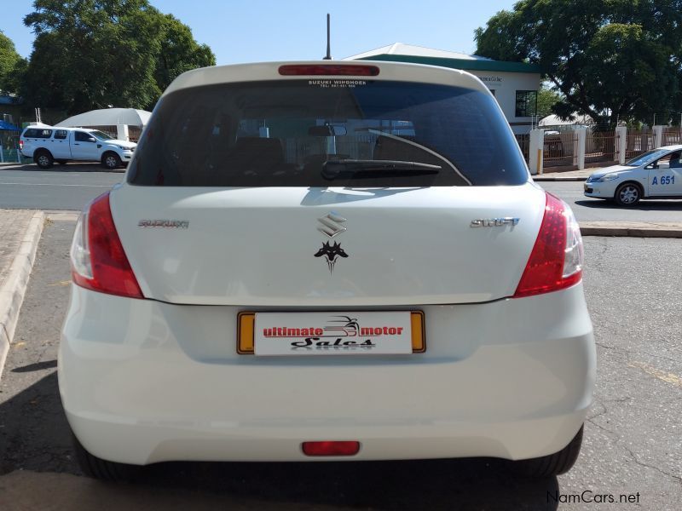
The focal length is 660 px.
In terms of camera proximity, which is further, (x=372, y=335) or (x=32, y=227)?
(x=32, y=227)

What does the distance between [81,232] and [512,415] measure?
158cm

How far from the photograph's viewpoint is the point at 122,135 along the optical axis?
33.0m

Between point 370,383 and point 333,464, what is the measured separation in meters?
0.92

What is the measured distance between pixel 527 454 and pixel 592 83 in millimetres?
38220

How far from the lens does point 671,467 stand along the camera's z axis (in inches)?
110

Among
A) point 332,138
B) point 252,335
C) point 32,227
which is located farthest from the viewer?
point 32,227

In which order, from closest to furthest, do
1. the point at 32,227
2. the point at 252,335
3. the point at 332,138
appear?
the point at 252,335 → the point at 332,138 → the point at 32,227

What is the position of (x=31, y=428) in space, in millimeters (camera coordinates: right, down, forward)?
(-1483, 833, 3182)

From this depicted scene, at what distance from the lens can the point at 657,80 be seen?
35062 millimetres

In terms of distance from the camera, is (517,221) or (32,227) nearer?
(517,221)

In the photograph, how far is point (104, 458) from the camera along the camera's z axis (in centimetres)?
223

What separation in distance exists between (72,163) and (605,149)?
989 inches

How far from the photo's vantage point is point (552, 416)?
2158 mm

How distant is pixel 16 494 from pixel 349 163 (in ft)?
6.03

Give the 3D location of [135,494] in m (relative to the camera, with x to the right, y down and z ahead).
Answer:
(-0.80, 0.93, 2.57)

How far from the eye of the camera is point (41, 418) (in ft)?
10.8

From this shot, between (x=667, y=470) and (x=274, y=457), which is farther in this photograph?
(x=667, y=470)

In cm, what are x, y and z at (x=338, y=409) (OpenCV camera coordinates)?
(-1, 48, 208)

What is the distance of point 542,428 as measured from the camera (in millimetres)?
2158

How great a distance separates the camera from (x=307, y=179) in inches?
89.7

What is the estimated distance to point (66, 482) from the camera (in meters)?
2.69

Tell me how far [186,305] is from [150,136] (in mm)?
744
